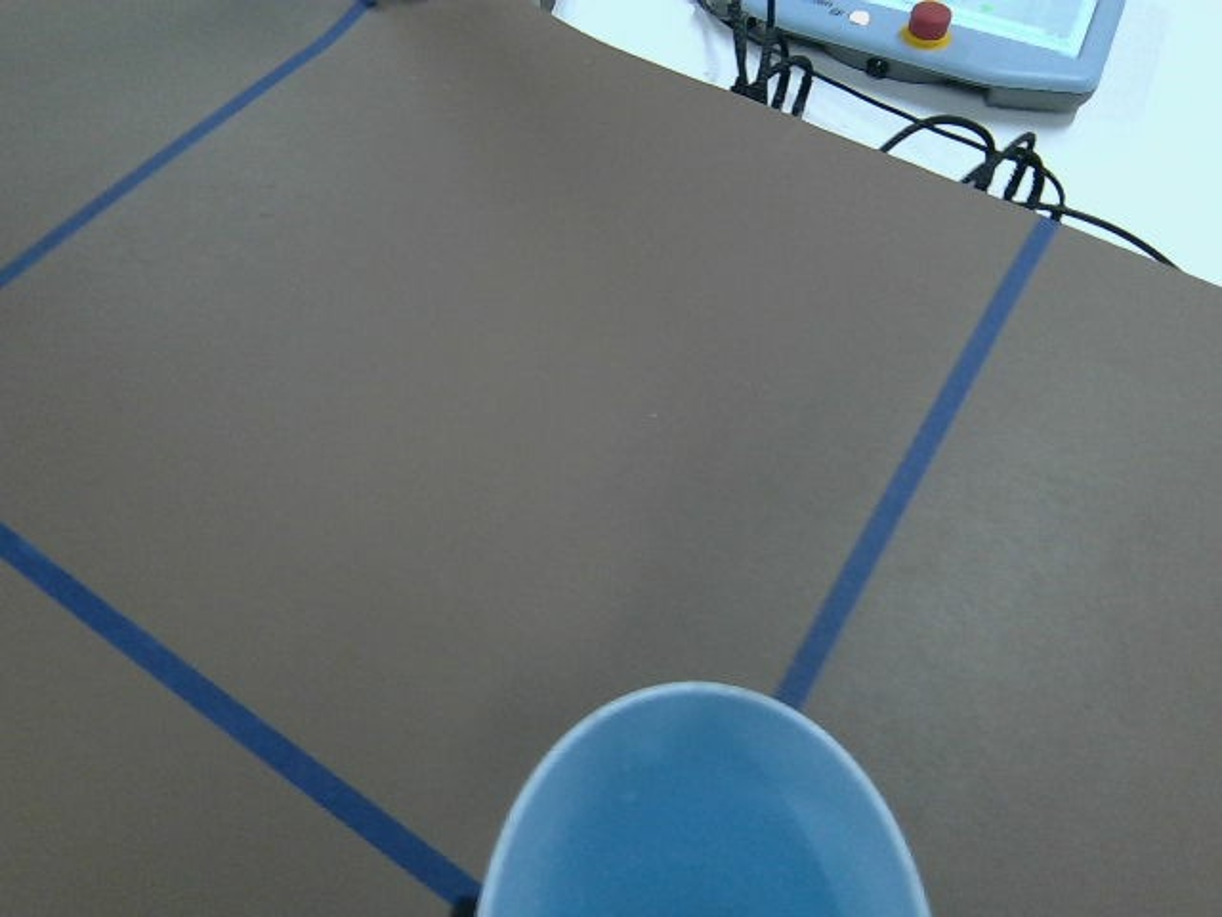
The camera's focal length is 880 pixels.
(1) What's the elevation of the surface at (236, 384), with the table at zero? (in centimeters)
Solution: 0.0
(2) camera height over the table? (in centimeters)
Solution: 29.3
